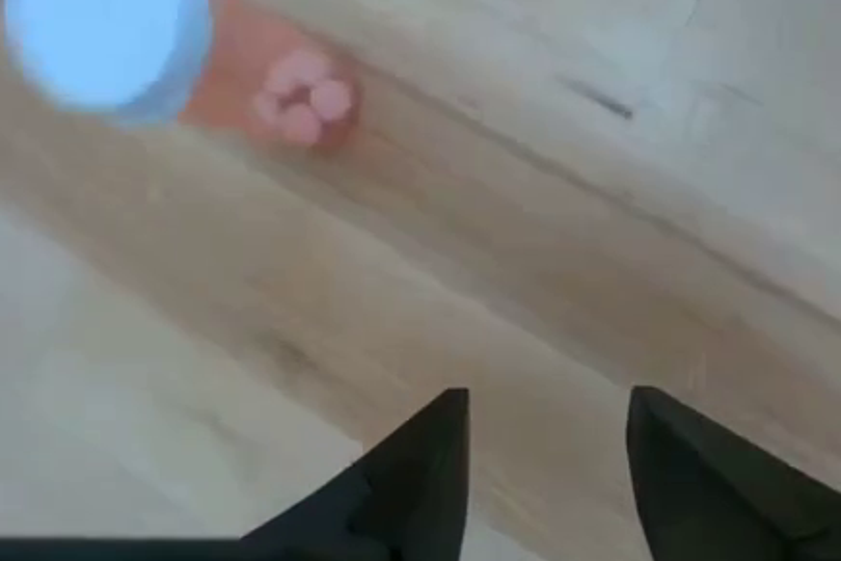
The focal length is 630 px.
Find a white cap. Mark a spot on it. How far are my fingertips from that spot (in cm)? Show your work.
Where the fingertips would meet: at (555, 411), depth ≈ 10.9 cm
White cap: at (107, 14), depth ≈ 8.3 cm
Ahead = object depth − fingertip depth = 8.3 − 10.9 = -2.6 cm
Right of the fingertips ≈ -6.3 cm
Down from the fingertips ≈ -5.7 cm
Distance = √(ahead² + right² + down²) = √((-2.6)² + (-6.3)² + (-5.7)²) = 8.9 cm
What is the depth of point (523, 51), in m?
0.132
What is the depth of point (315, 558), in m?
0.041
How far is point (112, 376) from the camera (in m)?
0.165
